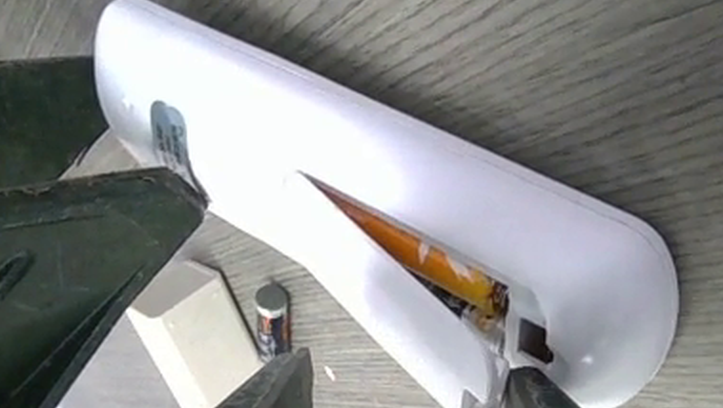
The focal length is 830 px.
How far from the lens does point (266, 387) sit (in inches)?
4.86

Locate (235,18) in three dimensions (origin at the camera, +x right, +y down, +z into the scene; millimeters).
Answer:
(-28, -42, 196)

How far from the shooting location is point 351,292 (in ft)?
0.512

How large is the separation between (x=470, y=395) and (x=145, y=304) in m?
0.169

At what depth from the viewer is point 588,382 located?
135 mm

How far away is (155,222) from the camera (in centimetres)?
18.1

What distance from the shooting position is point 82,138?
0.815 ft

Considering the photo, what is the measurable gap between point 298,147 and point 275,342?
0.116 meters

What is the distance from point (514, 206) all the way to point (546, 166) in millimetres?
13

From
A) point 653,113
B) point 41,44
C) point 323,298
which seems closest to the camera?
point 653,113

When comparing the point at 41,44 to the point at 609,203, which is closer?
the point at 609,203

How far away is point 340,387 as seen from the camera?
0.267m

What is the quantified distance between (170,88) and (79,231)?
0.037 metres

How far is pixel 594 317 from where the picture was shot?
12.9 centimetres

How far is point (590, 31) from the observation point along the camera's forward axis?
125mm

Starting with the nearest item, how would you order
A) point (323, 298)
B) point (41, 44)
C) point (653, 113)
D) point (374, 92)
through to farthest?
point (653, 113)
point (374, 92)
point (323, 298)
point (41, 44)

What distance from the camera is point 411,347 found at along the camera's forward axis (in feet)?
0.478

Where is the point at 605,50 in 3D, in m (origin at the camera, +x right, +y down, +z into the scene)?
(0.037, -0.023, 0.124)

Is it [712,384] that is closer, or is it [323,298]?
[712,384]

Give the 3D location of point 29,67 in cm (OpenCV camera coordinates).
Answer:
(-8.9, -3.6, 23.5)

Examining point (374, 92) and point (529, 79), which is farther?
point (374, 92)
